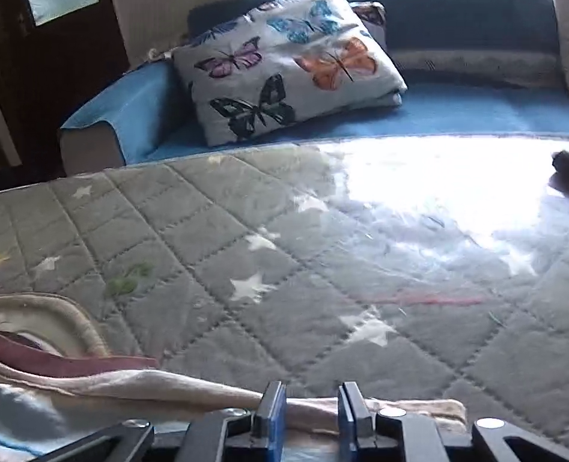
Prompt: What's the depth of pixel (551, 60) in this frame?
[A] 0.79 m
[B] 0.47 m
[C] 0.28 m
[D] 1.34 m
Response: D

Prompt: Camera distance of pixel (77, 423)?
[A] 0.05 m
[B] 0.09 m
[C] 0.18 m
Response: C

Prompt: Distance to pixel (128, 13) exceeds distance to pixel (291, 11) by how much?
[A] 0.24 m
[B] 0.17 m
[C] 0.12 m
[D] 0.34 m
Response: D

